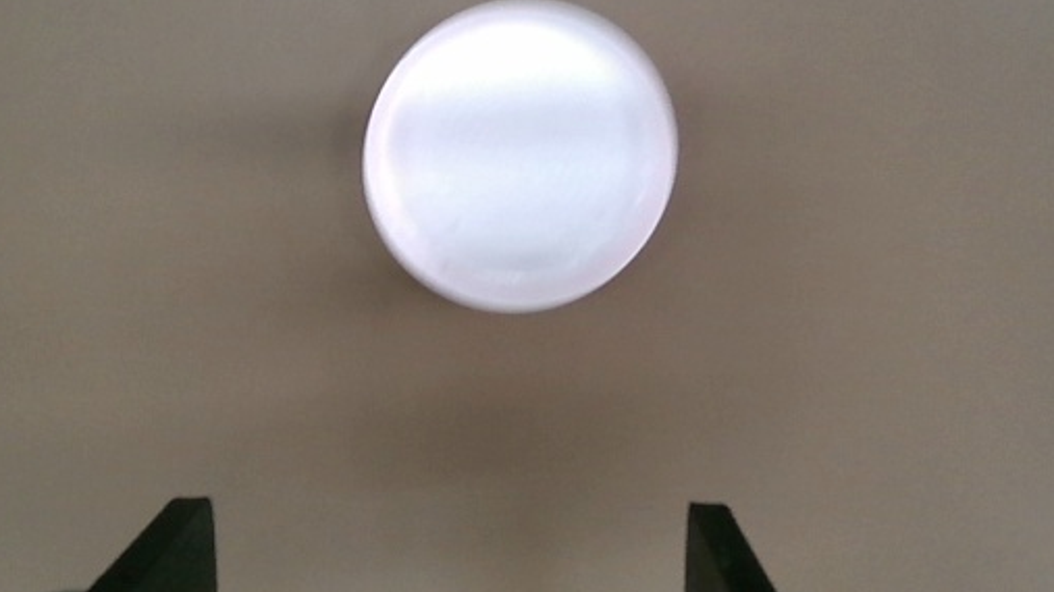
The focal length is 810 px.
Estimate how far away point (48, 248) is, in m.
0.49
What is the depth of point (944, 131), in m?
0.51
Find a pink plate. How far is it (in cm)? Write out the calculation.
Position in the image: (520, 154)
Edges: (449, 297), (592, 13)
Span in pixels = sqrt((592 - 449)^2 + (297 - 13)^2) = 318 px
Real span ≈ 19.1 cm
Depth = focal length * real span / span in pixels = 810 * 19.1 / 318 = 48.7 cm
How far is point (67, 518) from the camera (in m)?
0.54
